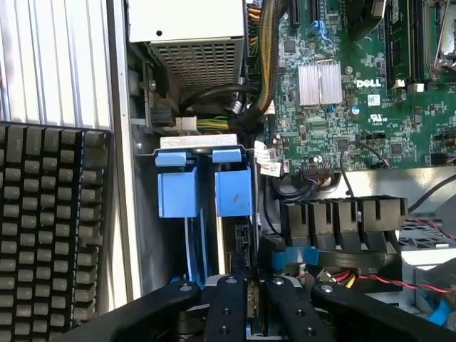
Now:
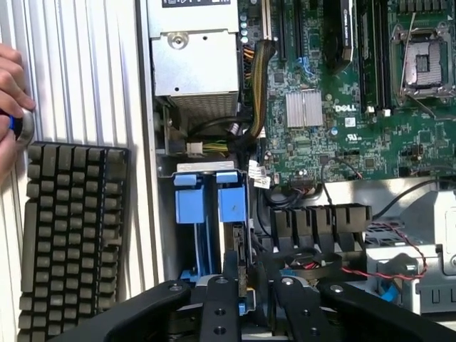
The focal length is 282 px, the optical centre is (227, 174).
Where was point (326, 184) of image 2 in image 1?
[346, 173]
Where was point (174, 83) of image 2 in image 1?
[156, 25]
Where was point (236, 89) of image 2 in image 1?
[241, 33]
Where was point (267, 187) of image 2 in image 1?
[277, 174]
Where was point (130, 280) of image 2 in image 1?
[113, 286]
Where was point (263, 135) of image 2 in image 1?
[272, 111]
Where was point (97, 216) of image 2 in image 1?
[73, 211]
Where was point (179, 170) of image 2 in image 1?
[163, 146]
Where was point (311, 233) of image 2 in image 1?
[331, 231]
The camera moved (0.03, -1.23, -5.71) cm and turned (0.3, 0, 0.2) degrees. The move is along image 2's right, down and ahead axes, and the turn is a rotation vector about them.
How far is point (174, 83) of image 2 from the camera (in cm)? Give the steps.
Match in image 1: (156, 25)
Lens distortion: small
Without the rotation = (156, 25) rotated by (-0.3, 0, -0.2) degrees = (156, 27)
Parallax in y = 27 - 83 = -56 px
Pixels from centre = 27 - 174 = -147 px
Depth = (focal length * move down - pixels from centre * move ahead) / parallax = (282 * (-1.23) - (-147) * (-5.71)) / (-56) = (-346.86 - 839.37) / (-56) = -1186.23 / (-56) = 21.2 cm
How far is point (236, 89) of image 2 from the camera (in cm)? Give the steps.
Match in image 1: (241, 33)
Lens distortion: small
Without the rotation = (241, 33) rotated by (-0.3, 0, -0.2) degrees = (240, 35)
Parallax in y = 35 - 89 = -54 px
Pixels from centre = 35 - 174 = -139 px
Depth = (focal length * move down - pixels from centre * move ahead) / parallax = (282 * (-1.23) - (-139) * (-5.71)) / (-54) = (-346.86 - 793.69) / (-54) = -1140.55 / (-54) = 21.1 cm
